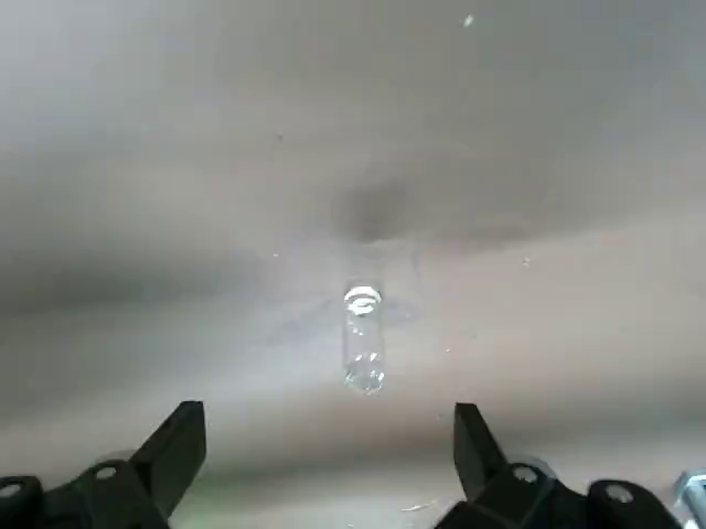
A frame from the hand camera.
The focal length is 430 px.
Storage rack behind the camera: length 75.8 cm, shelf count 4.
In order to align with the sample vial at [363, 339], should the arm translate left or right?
right
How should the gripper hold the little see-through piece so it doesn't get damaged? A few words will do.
Gently, with a light grip
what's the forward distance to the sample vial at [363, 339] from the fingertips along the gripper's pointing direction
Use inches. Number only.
6.6
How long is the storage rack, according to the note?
The storage rack is 75.8 cm long.
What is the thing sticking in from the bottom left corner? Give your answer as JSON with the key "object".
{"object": "gripper finger"}
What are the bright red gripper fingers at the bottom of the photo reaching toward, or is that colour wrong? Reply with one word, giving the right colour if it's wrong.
Black
